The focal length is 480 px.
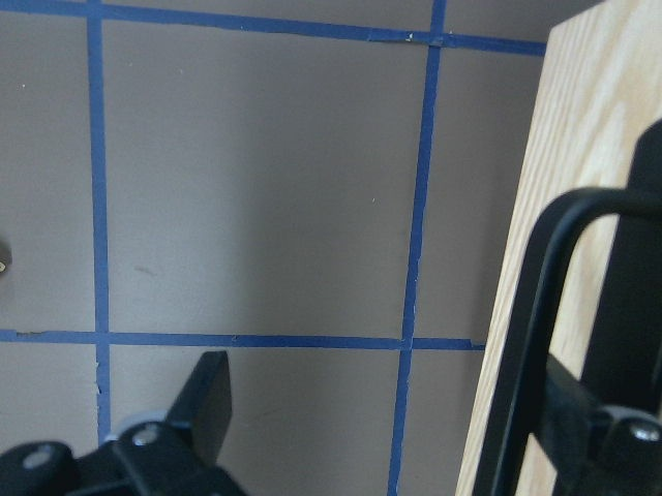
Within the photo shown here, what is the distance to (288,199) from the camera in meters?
0.37

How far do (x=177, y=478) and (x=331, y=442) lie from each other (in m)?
0.35

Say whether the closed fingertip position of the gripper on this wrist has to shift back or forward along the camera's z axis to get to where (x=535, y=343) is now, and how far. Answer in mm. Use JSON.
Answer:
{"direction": "back", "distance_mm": 39}

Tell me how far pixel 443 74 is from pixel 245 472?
14.10 inches

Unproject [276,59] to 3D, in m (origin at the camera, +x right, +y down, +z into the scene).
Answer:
(-0.045, -0.136, 0.351)

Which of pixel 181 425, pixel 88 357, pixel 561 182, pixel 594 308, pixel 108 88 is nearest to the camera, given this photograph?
pixel 181 425

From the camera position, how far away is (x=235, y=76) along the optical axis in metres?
0.35

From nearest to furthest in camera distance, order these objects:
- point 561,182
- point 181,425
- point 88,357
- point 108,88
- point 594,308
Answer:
point 181,425 < point 594,308 < point 561,182 < point 108,88 < point 88,357

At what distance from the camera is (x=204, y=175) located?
14.18 inches

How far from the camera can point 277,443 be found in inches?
15.90

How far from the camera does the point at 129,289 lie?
0.37m

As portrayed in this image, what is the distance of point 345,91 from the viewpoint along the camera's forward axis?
14.13 inches

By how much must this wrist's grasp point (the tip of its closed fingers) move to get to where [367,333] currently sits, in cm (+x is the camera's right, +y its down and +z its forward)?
(1.2, 3.2, 23.5)

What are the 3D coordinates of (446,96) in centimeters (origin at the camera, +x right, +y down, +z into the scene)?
(8.1, -11.3, 36.6)

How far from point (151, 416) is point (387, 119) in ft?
0.99

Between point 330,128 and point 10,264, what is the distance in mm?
258

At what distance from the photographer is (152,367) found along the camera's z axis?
382 millimetres

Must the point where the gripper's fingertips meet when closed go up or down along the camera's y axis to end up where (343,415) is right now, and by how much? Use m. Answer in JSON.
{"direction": "down", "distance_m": 0.103}

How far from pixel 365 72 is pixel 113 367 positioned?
0.980ft

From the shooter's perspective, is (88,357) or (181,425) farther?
(88,357)

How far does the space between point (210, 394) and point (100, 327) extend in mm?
294

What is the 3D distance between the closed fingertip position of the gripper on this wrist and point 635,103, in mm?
173

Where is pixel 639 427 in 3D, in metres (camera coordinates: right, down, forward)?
(0.063, 0.038, 0.101)

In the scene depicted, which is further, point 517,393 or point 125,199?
point 125,199

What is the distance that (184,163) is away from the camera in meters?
0.36

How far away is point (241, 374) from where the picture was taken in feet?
1.28

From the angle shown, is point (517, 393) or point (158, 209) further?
point (158, 209)
